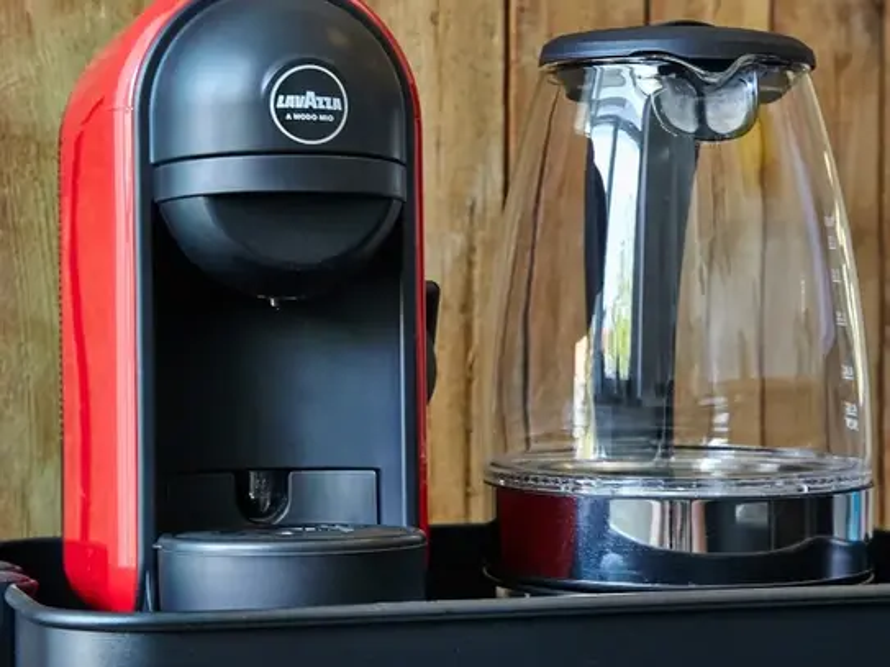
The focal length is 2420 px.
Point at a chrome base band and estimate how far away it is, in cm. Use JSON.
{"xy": [681, 543], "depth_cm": 100.7}
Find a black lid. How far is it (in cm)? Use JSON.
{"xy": [677, 45], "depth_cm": 104.6}
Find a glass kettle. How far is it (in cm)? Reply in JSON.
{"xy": [677, 323], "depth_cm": 120.5}
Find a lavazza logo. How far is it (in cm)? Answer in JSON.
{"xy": [308, 104], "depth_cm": 92.2}
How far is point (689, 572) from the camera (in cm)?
100.7
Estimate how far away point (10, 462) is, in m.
1.227
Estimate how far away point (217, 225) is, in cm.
92.3
